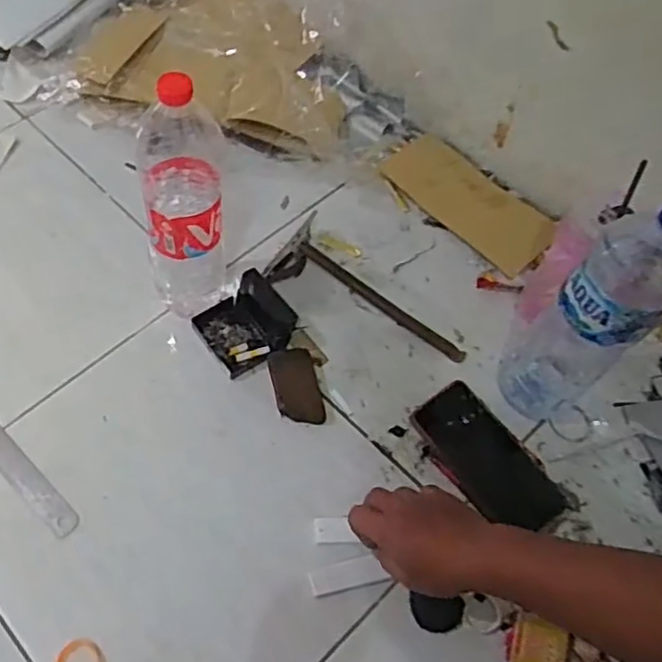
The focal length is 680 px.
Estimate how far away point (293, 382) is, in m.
0.78
